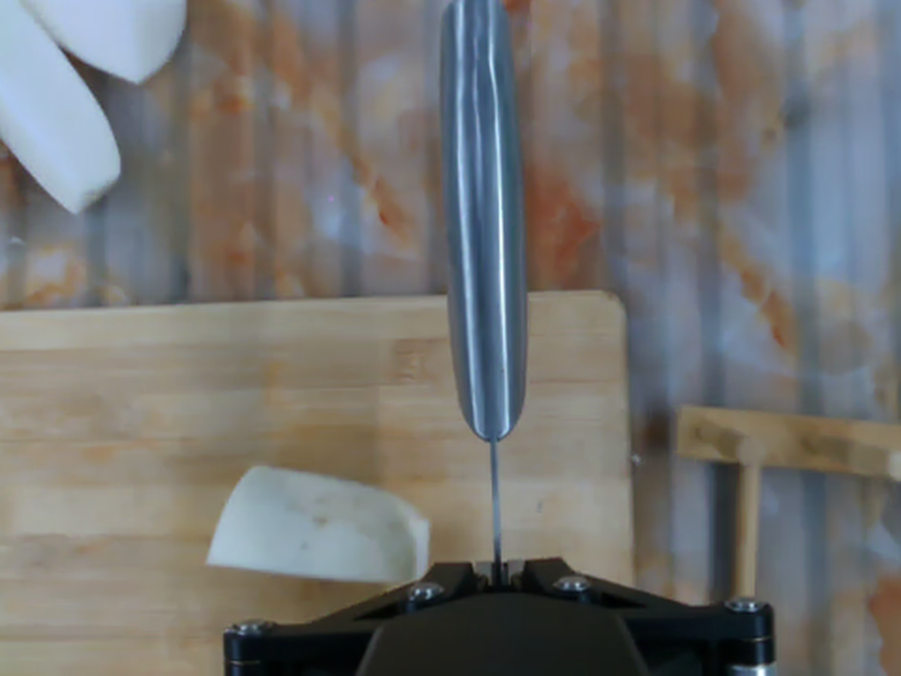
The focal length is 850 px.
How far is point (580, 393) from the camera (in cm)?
35.5
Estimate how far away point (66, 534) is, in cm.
37.0
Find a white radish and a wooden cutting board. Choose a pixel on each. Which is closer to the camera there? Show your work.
White radish: pixel (318, 526), depth: about 33.0 cm
Wooden cutting board: pixel (92, 419), depth: about 37.4 cm
Depths: 33.0 < 37.4
Closer to the camera: white radish
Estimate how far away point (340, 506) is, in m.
0.338
